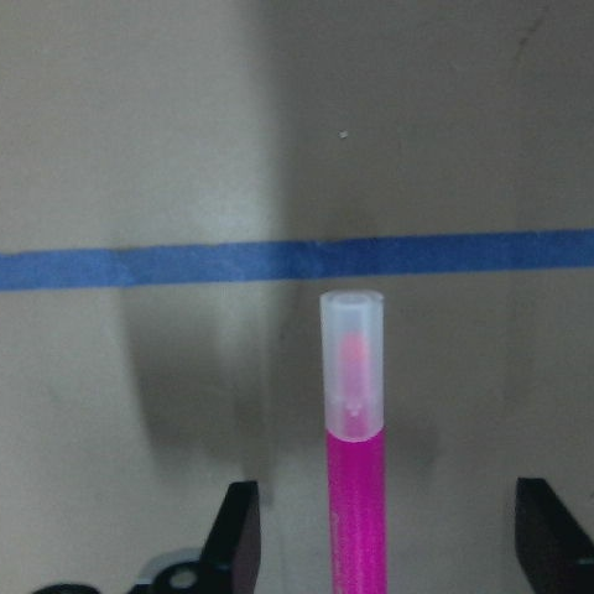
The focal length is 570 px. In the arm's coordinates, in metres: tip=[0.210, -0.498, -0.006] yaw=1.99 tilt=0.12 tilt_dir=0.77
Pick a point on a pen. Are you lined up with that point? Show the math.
Pen: at (350, 312)
Going straight down, the gripper lands at: (385, 505)
Gap right in the image ≈ -0.009 m
Gap up in the image ≈ 0.056 m
Image right, in the arm's axes = (cos(yaw), sin(yaw)) = (cos(1.99), sin(1.99)) = (-0.407, 0.913)
Image up, in the arm's axes = (-sin(yaw), cos(yaw)) = (-0.913, -0.407)
Move = gap right × image right + gap up × image up = -0.009 × (-0.407, 0.913) + 0.056 × (-0.913, -0.407) = (-0.047, -0.031) m
Target = tip + move = (0.210, -0.498) + (-0.047, -0.031) = (0.163, -0.529) m
Distance to move = √((-0.047)² + (-0.031)²) = 0.056 m
Lined up (within 0.02 m)? 0.056 ≥ 0.02, so no
